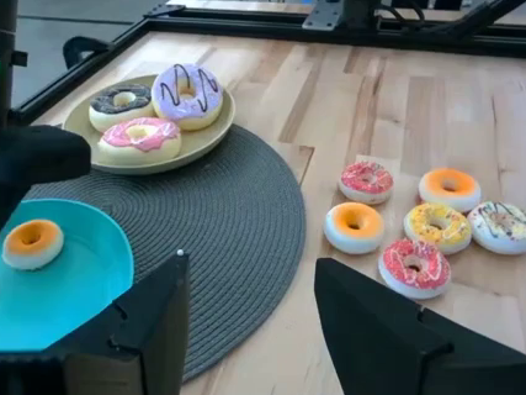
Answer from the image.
Question: Would it be wrong to say the gripper is to the left of the lilac-white in the wrist camera image?
Answer: Yes

Question: Which is nearer to bumping into the bottom border of the picture: the orange donut at pixel [31, 240] or the lilac-white?
Answer: The orange donut

Question: If you flipped this picture across its horizontal axis, on which side of the lilac-white would the orange donut at pixel [31, 240] be: left or right?
Answer: Left

Question: If a printed copy of the photo were rotated by 180 degrees once, where would the chocolate donut at pixel [122, 99] be, right or left?
Answer: Right

